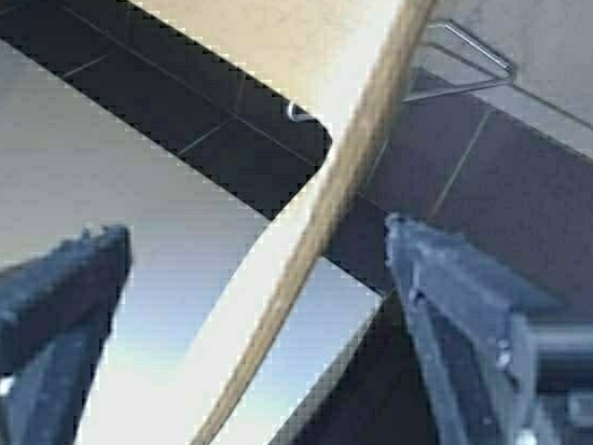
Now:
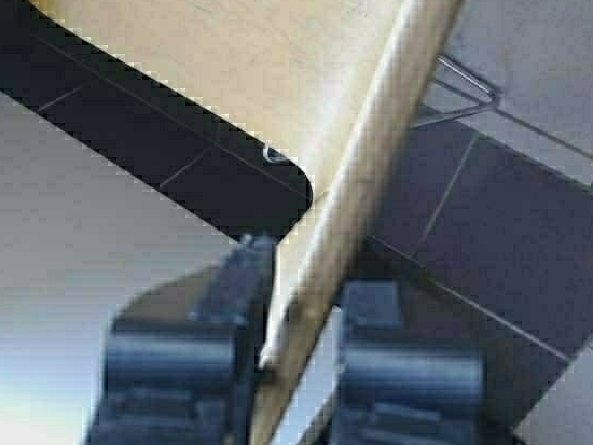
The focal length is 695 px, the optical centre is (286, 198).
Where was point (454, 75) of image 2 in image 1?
[471, 50]
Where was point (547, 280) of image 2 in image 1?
[554, 254]
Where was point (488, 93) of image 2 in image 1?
[505, 68]
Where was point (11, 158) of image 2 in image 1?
[37, 121]
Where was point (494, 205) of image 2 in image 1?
[505, 179]
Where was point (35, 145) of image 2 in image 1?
[59, 109]
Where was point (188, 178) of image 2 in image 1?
[207, 146]
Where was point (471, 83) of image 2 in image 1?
[488, 58]
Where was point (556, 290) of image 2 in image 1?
[563, 264]
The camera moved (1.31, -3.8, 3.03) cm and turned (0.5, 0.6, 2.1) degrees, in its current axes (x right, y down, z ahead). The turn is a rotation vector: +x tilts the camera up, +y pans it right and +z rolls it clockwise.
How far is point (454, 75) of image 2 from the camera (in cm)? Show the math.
Match in image 1: (471, 50)
Lens distortion: small
Corrected for the turn = (471, 50) rotated by (-0.5, -0.6, -2.1) degrees = (457, 50)
Parallax in y = 50 - 75 = -25 px
Pixels from centre = 50 - 198 = -148 px
Depth = (focal length × move down - pixels from centre × move ahead) / parallax = (695 × (-3.8) - (-148) × 3.03) / (-25) = (-2641 - (-448.44)) / (-25) = -2192.56 / (-25) = 87.7 cm
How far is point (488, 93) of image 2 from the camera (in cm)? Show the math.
Match in image 1: (505, 68)
Lens distortion: small
Corrected for the turn = (505, 68) rotated by (-0.5, -0.6, -2.1) degrees = (492, 67)
Parallax in y = 67 - 93 = -26 px
Pixels from centre = 67 - 198 = -131 px
Depth = (focal length × move down - pixels from centre × move ahead) / parallax = (695 × (-3.8) - (-131) × 3.03) / (-26) = (-2641 - (-396.93)) / (-26) = -2244.07 / (-26) = 86.3 cm
